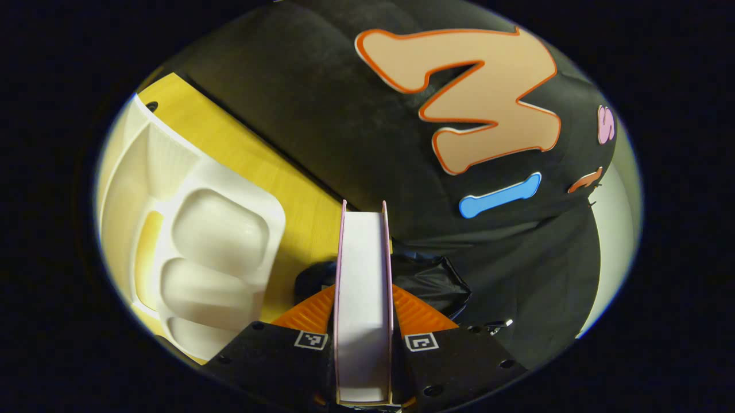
Q: From this vantage point, how far off is the spot at (499,163)? Use cm. Number only.
A: 27.2
Q: Find the distance between the spot at (217,148) and the spot at (490,139). Use cm. Number only.
A: 48.5
Q: What is the depth value of the spot at (293,102)? Use cm. Number only.
A: 22.8
Q: I'd like to know the distance between the spot at (499,163) and the spot at (265,148). Use cm. Number only.
A: 49.3
Q: Looking at this photo, would you say the spot at (490,139) is nearer to the camera than the spot at (387,182)?
A: Yes
